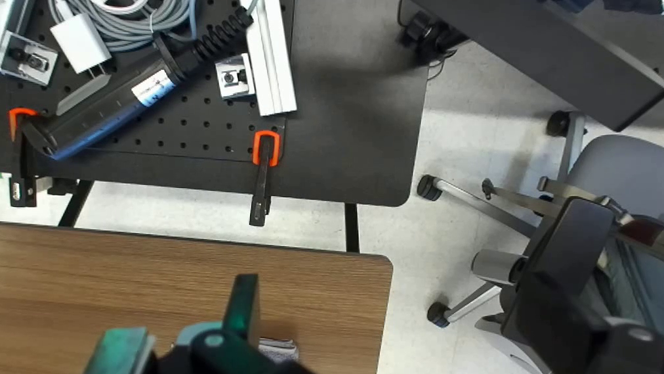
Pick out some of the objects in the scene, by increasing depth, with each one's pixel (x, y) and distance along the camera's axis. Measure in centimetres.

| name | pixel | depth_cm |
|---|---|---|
| metal bracket | [233, 74] | 58.7 |
| orange black clamp | [266, 147] | 60.8 |
| black rectangular beam | [352, 223] | 105.8 |

